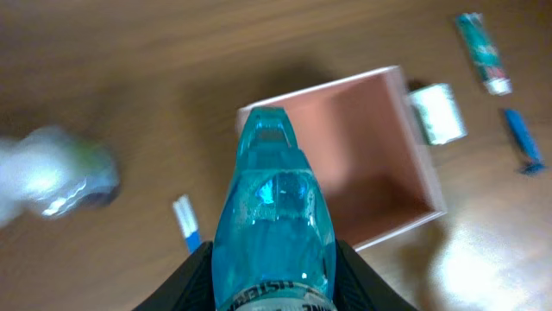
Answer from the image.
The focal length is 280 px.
Prompt: I'd like to know the distance between point x=478, y=36 and point x=235, y=66.
(a) 70.1 centimeters
(b) 202.8 centimeters
(c) 119.2 centimeters
(d) 41.2 centimeters
Response: (d)

Prompt: How far off is point x=478, y=36 from whoever took this picture?
(a) 25.6 centimeters
(b) 86.1 centimeters
(c) 46.9 centimeters
(d) 158.0 centimeters
Response: (c)

Prompt: How far is point x=392, y=87 from where the picture was taken?
(a) 22.0 centimeters
(b) 35.1 centimeters
Response: (b)

Prompt: Looking at this photo, is point x=146, y=220 or point x=378, y=146 farther from where the picture was taken?
(a) point x=378, y=146
(b) point x=146, y=220
Response: (a)

Prompt: Compute the norm of the vector from point x=446, y=108 to point x=146, y=220.
(a) 23.8 centimeters
(b) 175.4 centimeters
(c) 90.2 centimeters
(d) 46.4 centimeters
Response: (d)

